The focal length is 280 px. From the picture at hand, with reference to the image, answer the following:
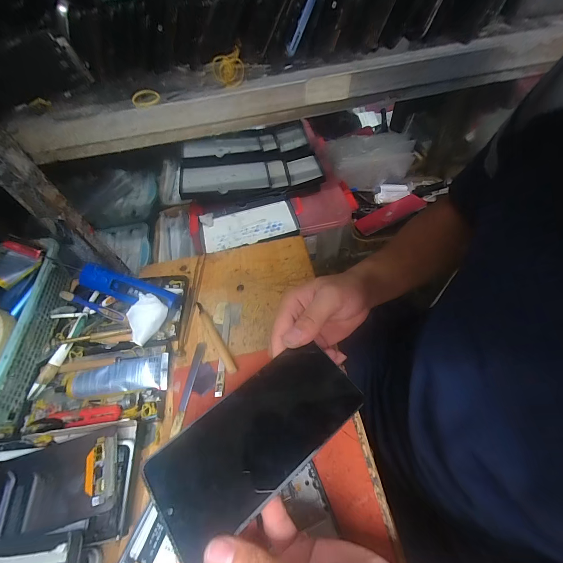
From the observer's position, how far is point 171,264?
0.46 meters

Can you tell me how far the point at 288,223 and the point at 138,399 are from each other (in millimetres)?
360

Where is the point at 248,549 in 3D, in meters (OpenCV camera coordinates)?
(-0.020, 0.162, 0.166)

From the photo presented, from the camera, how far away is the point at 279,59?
307mm

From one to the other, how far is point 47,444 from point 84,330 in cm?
13.6

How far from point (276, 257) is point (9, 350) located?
0.35m

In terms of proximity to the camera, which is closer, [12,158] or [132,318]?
[12,158]

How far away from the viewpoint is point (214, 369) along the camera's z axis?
13.99 inches

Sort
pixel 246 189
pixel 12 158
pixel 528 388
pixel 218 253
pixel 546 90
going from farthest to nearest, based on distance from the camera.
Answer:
1. pixel 246 189
2. pixel 218 253
3. pixel 12 158
4. pixel 528 388
5. pixel 546 90

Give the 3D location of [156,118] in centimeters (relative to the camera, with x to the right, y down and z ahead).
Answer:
(-13.0, -16.9, 28.6)

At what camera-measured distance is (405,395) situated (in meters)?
0.43

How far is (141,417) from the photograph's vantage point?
324mm

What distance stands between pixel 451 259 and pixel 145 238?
0.60 meters

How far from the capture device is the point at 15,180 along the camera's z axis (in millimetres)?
282

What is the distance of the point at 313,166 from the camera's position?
1.875 ft

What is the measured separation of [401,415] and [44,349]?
0.51m

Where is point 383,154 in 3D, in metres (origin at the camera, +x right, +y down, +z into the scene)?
(0.220, -0.274, 0.593)

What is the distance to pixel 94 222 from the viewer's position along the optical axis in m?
0.64

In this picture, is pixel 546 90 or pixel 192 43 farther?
pixel 192 43

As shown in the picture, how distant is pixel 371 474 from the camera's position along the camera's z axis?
285mm

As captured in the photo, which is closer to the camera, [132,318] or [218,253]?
[132,318]

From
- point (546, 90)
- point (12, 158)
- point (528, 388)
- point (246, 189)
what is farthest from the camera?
point (246, 189)

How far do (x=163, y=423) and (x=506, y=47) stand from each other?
0.56m
